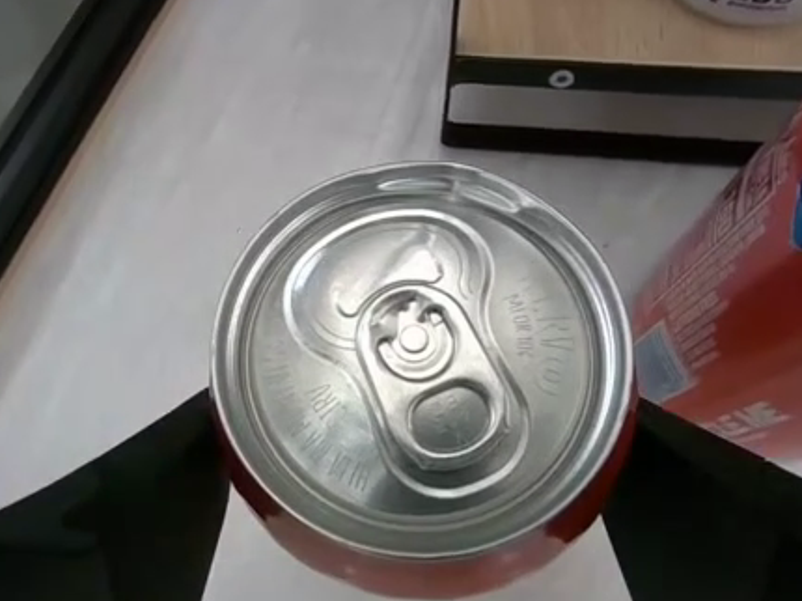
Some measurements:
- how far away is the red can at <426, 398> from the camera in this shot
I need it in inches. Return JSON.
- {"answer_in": 3.1}
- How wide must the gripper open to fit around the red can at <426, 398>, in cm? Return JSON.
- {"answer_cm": 5.6}
